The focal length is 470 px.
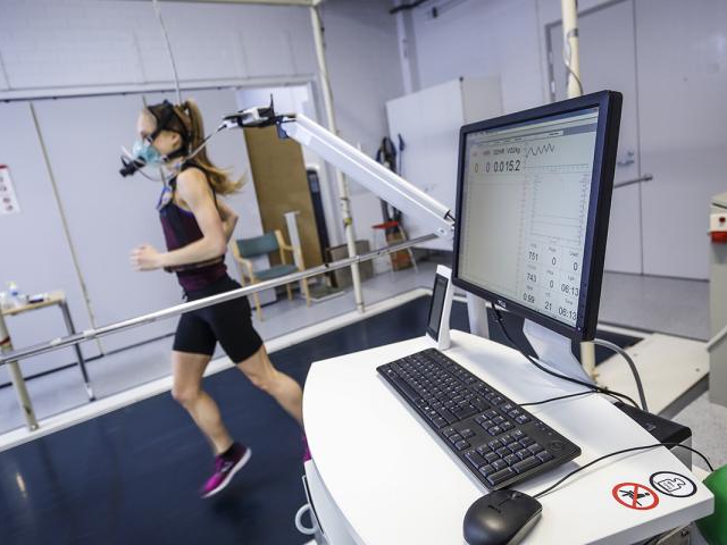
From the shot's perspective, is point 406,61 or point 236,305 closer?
point 236,305

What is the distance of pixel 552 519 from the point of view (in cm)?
59

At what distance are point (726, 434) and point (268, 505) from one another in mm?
1883

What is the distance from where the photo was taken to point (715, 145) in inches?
137

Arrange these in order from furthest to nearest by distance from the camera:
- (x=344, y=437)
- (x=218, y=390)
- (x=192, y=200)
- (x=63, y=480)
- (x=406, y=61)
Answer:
1. (x=406, y=61)
2. (x=218, y=390)
3. (x=63, y=480)
4. (x=192, y=200)
5. (x=344, y=437)

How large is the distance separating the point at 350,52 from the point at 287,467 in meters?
4.77

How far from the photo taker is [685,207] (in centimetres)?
372

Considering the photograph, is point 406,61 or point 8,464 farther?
point 406,61

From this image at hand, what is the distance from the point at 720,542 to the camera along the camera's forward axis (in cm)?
61

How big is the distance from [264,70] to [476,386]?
4699 mm

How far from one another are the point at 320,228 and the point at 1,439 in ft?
11.6

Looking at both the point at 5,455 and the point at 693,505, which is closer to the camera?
the point at 693,505

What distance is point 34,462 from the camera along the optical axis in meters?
2.39

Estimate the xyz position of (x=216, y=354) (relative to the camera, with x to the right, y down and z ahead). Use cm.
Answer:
(-114, 64, 358)

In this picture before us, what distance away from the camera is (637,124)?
12.6 ft

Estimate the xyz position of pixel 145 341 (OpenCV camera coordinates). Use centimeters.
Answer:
(-203, 64, 431)

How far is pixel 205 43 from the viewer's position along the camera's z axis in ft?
14.5

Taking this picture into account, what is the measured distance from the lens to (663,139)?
3.73m

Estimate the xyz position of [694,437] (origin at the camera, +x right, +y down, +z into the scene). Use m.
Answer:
(1.36, 0.68, 1.96)

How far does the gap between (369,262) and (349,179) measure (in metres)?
1.08

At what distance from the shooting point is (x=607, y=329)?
10.0 feet

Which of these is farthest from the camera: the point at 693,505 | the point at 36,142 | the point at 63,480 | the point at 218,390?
the point at 36,142

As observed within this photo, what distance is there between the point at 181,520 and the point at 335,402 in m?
1.28
